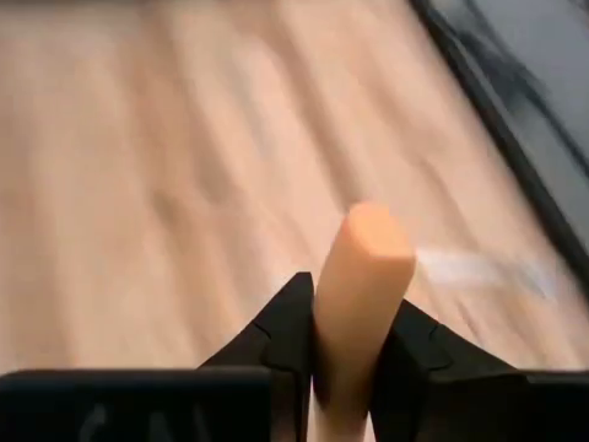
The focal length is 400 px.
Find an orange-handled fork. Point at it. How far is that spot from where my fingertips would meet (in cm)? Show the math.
Where the fingertips would meet: at (334, 290), depth ≈ 10.9 cm
Orange-handled fork: at (362, 289), depth ≈ 7.1 cm
Forward = object depth − fingertip depth = 7.1 − 10.9 = -3.8 cm
Right of the fingertips ≈ 0.1 cm
Down from the fingertips ≈ -0.7 cm
Distance = √(forward² + right² + down²) = √((-3.8)² + 0.1² + (-0.7)²) = 3.9 cm
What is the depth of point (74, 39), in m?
0.43
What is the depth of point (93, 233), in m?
0.35
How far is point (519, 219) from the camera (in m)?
0.44
